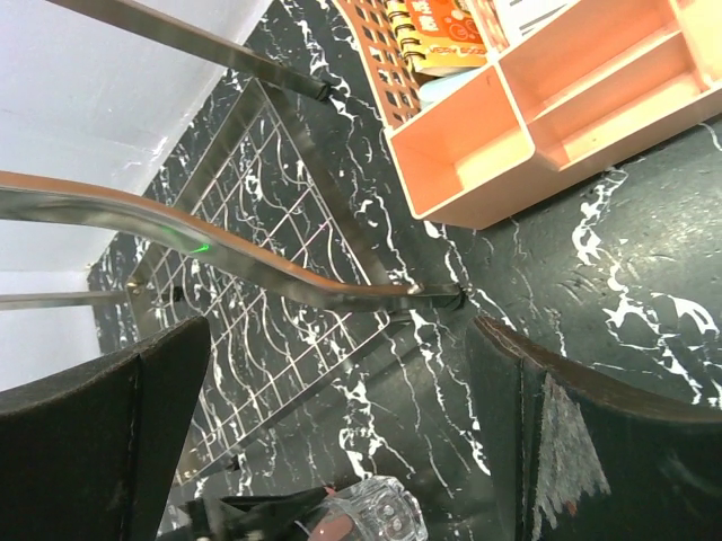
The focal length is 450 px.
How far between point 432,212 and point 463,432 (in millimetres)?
188

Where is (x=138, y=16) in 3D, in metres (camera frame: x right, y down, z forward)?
(-0.164, -0.189, 0.321)

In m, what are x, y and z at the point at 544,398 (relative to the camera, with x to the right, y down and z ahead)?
(0.037, 0.025, 0.090)

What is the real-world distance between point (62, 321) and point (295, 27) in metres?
0.744

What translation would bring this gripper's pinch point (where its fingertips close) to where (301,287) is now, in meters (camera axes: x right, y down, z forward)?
(-0.025, -0.009, 0.098)

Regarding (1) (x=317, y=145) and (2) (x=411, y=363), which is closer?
(2) (x=411, y=363)

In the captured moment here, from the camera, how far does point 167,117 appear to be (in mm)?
656

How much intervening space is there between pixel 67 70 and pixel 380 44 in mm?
440

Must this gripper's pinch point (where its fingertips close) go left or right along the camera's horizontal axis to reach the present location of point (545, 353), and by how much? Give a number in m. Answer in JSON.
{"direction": "right", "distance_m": 0.053}

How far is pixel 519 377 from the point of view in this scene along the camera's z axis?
0.102m

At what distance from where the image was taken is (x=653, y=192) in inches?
10.84

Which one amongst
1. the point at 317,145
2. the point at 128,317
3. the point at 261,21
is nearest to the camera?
the point at 317,145

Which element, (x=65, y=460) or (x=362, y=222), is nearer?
(x=65, y=460)

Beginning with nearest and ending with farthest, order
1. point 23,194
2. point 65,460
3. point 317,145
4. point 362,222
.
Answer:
point 65,460
point 23,194
point 362,222
point 317,145

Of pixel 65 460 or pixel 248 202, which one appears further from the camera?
pixel 248 202

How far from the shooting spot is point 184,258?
655mm

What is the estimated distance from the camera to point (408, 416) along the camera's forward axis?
39.2cm

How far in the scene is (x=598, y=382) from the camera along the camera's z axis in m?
0.087

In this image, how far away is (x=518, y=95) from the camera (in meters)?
0.251

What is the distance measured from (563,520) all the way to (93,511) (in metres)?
0.088

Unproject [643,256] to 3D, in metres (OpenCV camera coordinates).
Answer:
(0.178, -0.012, 0.278)

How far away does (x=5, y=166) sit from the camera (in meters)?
0.640

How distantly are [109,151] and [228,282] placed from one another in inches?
12.18

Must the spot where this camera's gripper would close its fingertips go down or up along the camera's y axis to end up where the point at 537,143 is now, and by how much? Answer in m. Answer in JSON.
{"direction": "up", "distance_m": 0.089}

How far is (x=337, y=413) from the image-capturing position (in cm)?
44.9

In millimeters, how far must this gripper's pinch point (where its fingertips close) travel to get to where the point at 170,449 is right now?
61

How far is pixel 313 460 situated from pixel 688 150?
16.67 inches
